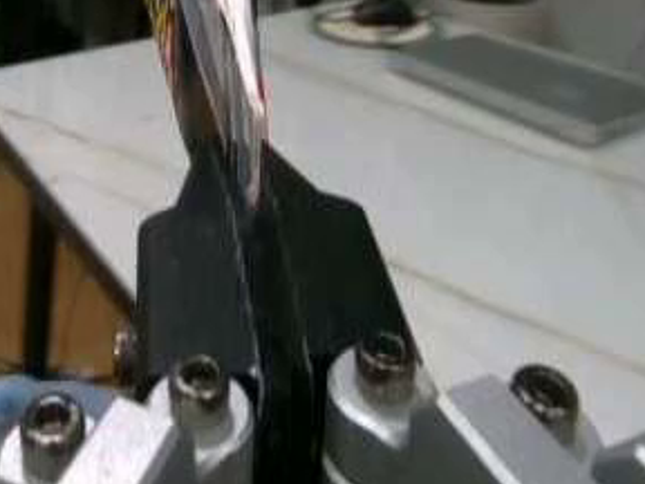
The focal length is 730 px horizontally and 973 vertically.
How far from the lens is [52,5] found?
8.415 feet

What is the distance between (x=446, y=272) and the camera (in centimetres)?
65.1

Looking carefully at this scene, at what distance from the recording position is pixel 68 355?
185.3 cm

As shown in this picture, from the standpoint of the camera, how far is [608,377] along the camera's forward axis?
55.7cm

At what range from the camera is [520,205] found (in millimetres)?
760

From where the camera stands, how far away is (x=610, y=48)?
2859mm

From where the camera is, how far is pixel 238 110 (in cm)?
12.8

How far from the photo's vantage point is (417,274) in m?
0.643

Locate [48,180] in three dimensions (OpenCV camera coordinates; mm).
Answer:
(-292, -49, 735)

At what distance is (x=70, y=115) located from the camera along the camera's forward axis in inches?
34.79
